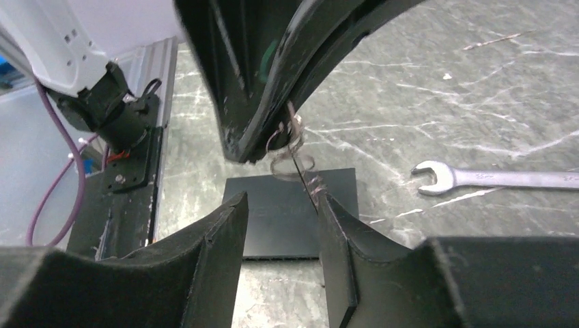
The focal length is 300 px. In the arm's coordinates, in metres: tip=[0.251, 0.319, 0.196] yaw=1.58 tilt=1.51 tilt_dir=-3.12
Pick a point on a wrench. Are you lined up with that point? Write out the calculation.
Wrench: pixel (451, 177)
Where the gripper would land if lowered straight down: (328, 289)
Error right in the picture: about 0.145 m
Error up in the picture: about 0.108 m
Picture right, in the arm's axes = (cos(yaw), sin(yaw)) = (cos(1.58), sin(1.58)) = (-0.009, 1.000)
Picture up, in the arm's axes = (-sin(yaw), cos(yaw)) = (-1.000, -0.009)
Move = error right * picture right + error up * picture up = 0.145 * (-0.009, 1.000) + 0.108 * (-1.000, -0.009) = (-0.109, 0.144) m
Target = tip + move = (0.251, 0.319) + (-0.109, 0.144) = (0.142, 0.463) m
Distance to move = sqrt((-0.109)^2 + 0.144^2) = 0.181 m
Lined up (within 0.02 m)? 0.181 >= 0.02, so no
